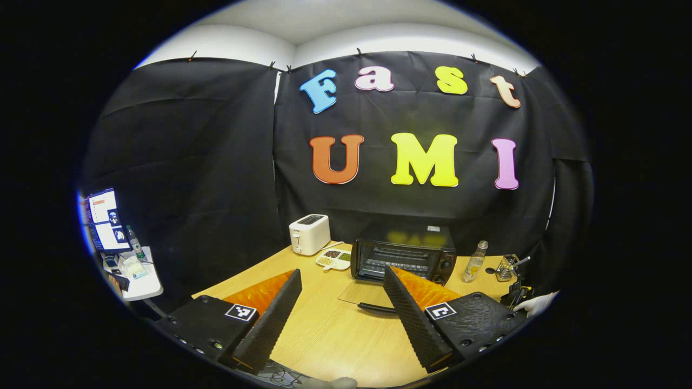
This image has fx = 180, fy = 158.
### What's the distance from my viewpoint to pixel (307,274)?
Roughly 22.6 inches.

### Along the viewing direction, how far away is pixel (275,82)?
Roughly 32.8 inches.

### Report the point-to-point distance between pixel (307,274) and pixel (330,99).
Roughly 39.8 inches.

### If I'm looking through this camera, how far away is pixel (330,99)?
Roughly 33.2 inches.

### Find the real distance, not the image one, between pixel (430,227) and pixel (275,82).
Roughly 50.6 inches.

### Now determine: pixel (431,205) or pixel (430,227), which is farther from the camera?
Pixel (431,205).

